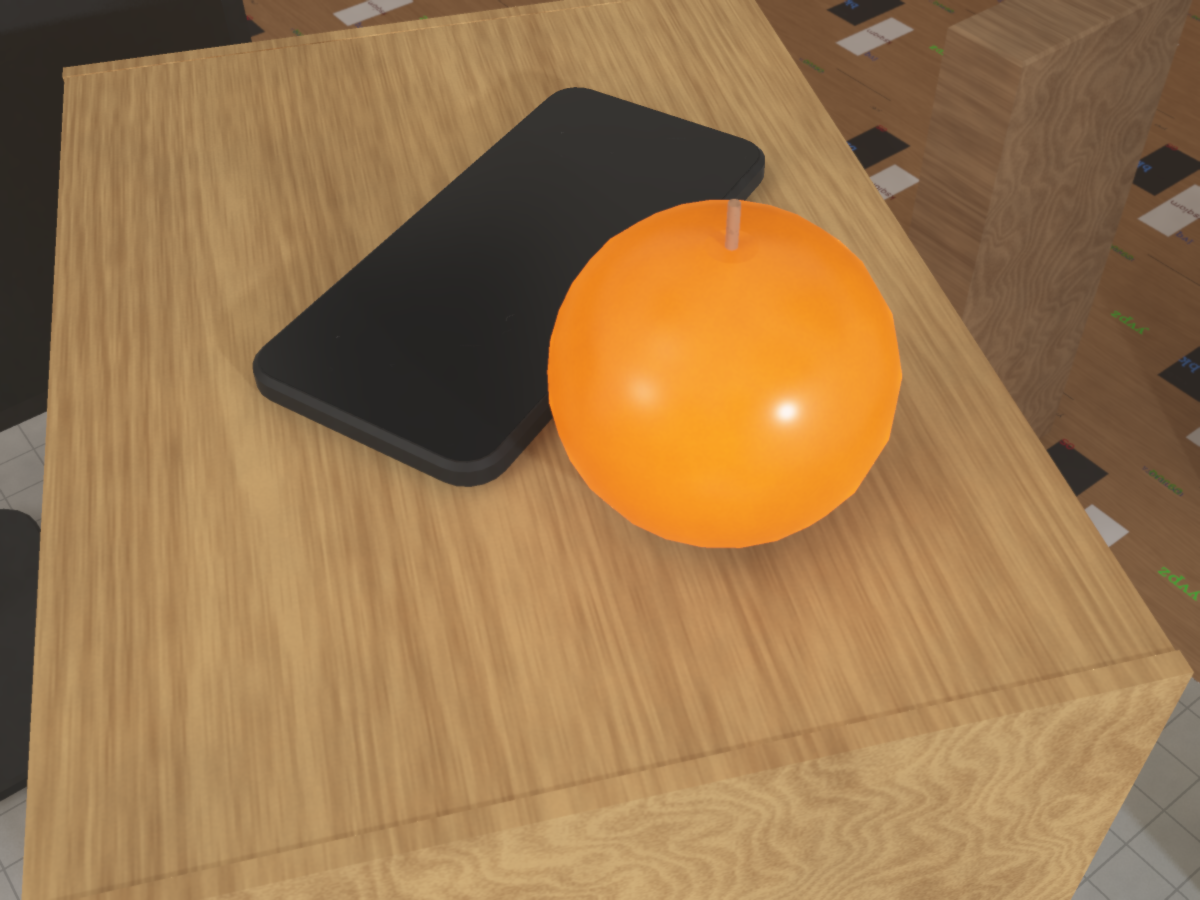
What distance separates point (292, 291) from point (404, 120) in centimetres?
8.3

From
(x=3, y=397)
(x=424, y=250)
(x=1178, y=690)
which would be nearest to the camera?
(x=1178, y=690)

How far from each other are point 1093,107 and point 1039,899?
133.7cm

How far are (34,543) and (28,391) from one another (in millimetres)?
145

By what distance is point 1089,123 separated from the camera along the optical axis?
4.990 feet

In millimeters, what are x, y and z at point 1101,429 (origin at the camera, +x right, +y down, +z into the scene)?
(745, -30, 2009)

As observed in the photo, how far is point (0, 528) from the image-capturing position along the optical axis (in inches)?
28.10

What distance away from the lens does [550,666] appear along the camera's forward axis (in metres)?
0.277

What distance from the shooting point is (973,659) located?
27.6 centimetres

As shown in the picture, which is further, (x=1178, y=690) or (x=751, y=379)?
(x=1178, y=690)

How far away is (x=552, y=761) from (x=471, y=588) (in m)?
0.046

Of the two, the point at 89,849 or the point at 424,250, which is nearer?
the point at 89,849

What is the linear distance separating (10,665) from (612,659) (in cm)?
47.8

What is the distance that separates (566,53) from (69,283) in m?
0.174

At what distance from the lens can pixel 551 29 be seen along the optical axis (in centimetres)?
44.9

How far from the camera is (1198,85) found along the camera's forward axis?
2641 mm

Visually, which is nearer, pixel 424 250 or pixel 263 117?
pixel 424 250

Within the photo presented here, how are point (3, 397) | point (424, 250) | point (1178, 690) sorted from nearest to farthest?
point (1178, 690), point (424, 250), point (3, 397)

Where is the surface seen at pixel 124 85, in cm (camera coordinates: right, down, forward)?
(-15.1, -11.6, 42.9)

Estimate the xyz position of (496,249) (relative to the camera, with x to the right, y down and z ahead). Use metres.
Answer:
(-0.027, -0.053, 0.357)

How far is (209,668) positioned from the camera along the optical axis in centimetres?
27.7

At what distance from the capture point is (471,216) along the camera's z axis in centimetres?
36.7

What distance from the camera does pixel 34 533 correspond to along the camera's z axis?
2.333ft
